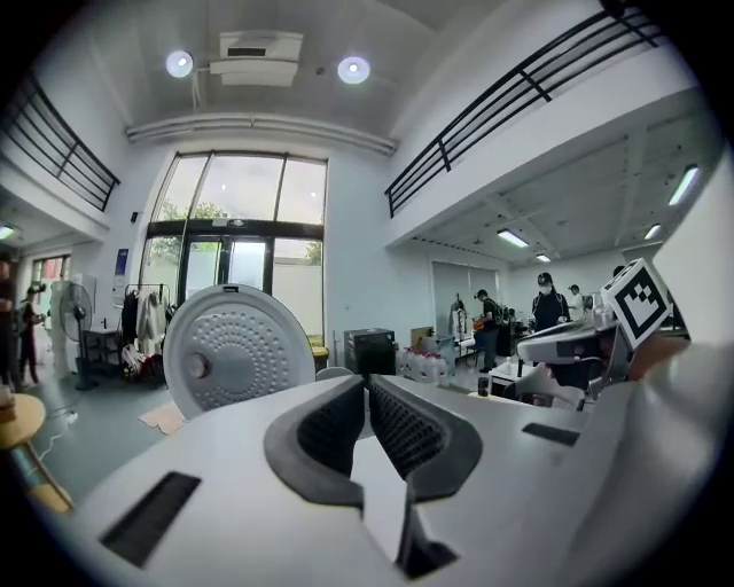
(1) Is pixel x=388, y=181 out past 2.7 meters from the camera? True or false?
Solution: true
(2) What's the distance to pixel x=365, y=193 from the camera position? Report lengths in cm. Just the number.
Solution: 401.2
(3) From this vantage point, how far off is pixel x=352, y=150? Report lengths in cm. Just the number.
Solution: 404.0
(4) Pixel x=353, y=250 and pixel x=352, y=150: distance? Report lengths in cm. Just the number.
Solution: 301.3
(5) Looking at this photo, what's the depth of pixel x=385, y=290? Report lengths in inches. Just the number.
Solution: 153.6
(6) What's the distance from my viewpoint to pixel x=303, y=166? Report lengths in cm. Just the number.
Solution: 375.3
